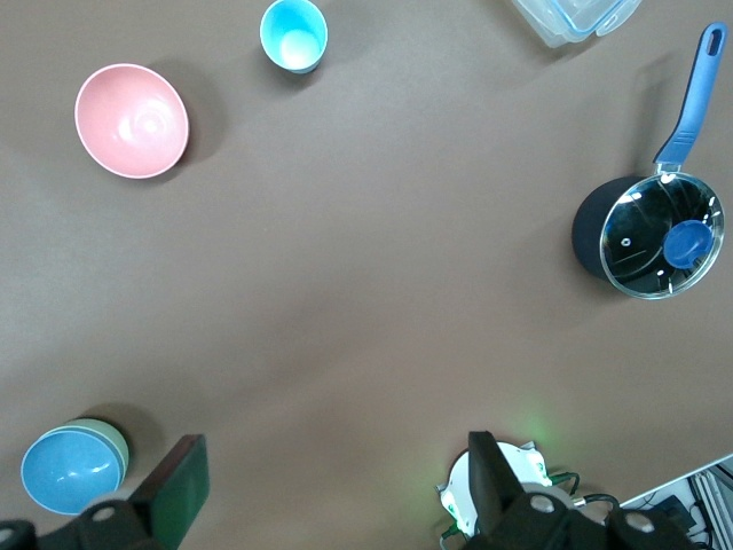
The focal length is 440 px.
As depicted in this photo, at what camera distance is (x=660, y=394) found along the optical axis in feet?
2.444

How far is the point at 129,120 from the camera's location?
578 mm

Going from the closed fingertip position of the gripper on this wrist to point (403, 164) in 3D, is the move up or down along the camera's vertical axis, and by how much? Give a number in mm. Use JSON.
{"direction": "up", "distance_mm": 218}

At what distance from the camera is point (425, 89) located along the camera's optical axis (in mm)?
604

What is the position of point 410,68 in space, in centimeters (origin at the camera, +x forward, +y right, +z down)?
(59.6, 5.6, -28.2)

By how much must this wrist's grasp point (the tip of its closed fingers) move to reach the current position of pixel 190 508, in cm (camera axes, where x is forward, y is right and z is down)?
(-2.8, -4.4, 1.2)

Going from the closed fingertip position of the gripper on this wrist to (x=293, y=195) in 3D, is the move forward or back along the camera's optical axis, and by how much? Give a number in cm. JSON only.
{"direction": "forward", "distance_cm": 46.4}

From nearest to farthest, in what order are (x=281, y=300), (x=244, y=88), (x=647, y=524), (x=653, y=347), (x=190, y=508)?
(x=647, y=524) → (x=190, y=508) → (x=244, y=88) → (x=281, y=300) → (x=653, y=347)

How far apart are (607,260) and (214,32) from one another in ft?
1.970

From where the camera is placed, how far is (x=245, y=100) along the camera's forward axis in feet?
1.948

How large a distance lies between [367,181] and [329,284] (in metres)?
0.161

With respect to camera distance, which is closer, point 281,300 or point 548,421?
point 281,300

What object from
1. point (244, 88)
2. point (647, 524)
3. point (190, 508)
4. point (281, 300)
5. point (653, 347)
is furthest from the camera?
point (653, 347)

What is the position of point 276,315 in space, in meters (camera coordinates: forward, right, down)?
(0.671, -0.140, 0.059)

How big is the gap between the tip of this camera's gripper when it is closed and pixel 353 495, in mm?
673

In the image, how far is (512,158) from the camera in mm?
633

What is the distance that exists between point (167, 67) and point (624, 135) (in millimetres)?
641

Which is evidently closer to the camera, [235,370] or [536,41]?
[536,41]

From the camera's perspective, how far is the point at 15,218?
2.012 feet

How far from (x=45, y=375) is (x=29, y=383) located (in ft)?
0.094

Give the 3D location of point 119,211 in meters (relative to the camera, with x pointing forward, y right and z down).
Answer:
(0.620, -0.351, -0.092)

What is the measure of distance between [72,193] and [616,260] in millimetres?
753

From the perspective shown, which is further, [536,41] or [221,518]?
[221,518]

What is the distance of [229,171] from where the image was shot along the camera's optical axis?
2.018 feet

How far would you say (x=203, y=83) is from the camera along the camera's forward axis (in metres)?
0.585

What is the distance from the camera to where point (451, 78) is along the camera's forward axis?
0.602 metres

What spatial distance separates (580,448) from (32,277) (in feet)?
2.990
